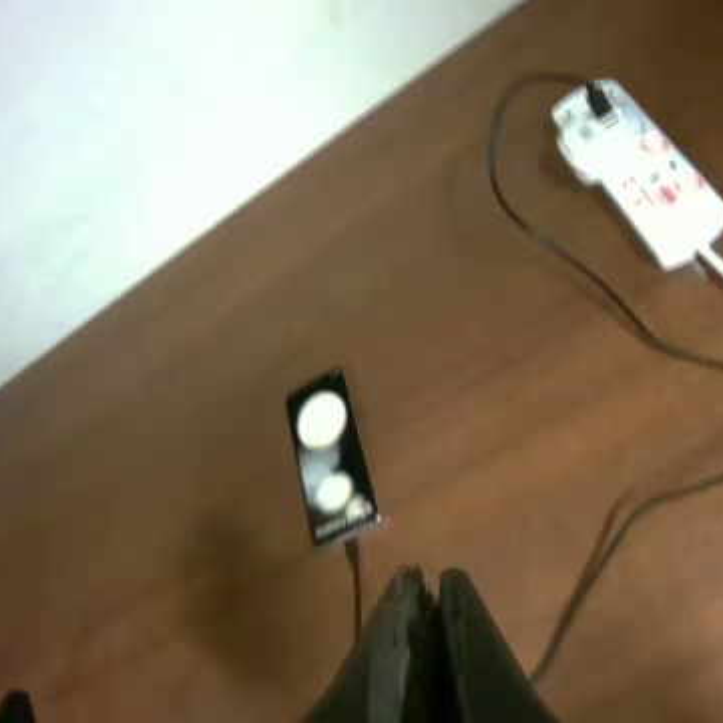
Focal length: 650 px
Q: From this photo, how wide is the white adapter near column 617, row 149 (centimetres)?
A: 6.8
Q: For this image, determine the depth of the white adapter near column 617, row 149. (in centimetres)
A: 55.6
